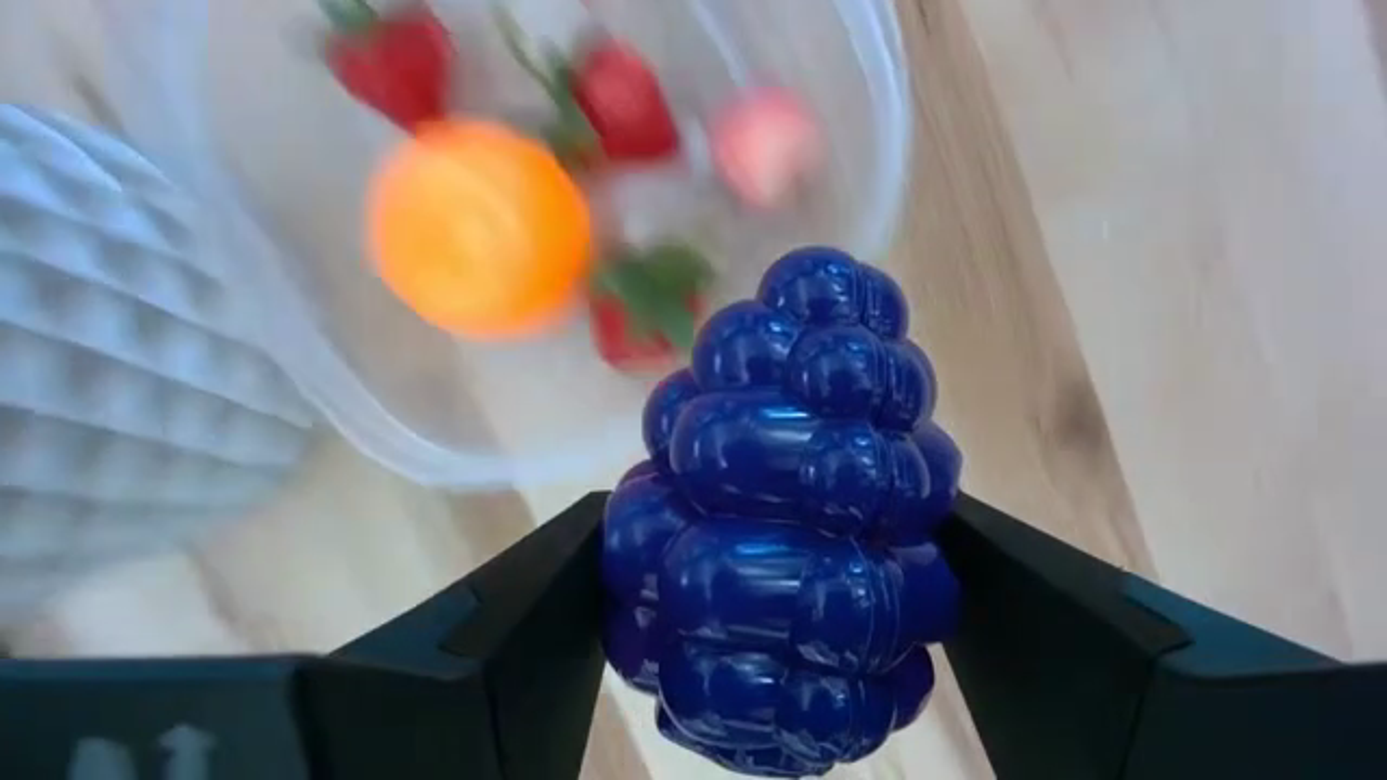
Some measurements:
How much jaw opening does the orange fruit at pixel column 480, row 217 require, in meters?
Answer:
Close to 0.053m.
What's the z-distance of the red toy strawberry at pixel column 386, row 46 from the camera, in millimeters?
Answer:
Maybe 176mm.
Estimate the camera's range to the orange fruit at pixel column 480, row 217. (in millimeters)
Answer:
I'd estimate 165mm.
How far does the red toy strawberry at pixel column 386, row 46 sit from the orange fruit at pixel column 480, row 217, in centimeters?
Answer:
Roughly 5.5cm.
